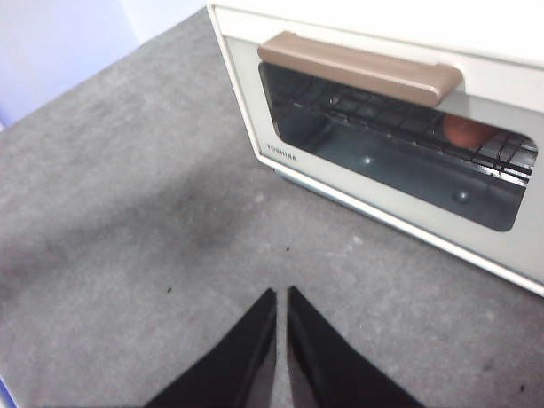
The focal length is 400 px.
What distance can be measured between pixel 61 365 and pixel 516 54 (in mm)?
410

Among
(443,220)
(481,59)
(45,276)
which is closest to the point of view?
(481,59)

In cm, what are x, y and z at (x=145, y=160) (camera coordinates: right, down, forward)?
(-16.9, -5.9, 53.7)

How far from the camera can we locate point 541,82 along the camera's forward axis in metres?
0.192

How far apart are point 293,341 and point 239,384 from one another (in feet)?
0.100

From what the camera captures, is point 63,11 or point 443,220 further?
point 63,11

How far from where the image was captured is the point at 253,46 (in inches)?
12.89

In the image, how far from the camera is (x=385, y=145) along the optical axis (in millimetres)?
433

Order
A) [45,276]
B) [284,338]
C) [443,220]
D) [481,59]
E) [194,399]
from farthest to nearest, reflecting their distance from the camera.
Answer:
[45,276] > [284,338] > [443,220] > [481,59] > [194,399]

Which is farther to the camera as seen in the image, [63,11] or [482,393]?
[63,11]

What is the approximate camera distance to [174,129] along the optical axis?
571 mm

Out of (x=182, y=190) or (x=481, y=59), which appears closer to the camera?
(x=481, y=59)

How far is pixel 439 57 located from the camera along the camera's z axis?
0.719 feet

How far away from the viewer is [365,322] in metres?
0.328

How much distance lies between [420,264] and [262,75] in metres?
0.216

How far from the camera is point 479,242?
0.300 meters

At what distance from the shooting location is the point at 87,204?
0.500 metres

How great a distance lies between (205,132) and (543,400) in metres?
0.457

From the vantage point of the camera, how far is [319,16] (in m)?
0.263

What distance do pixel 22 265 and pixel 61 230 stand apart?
0.179 ft

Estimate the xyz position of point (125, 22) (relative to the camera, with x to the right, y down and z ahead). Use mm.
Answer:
(-455, -565, 1259)

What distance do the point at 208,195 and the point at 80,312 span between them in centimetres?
17.6

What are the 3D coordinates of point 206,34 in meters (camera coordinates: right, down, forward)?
(-0.123, -0.319, 0.756)
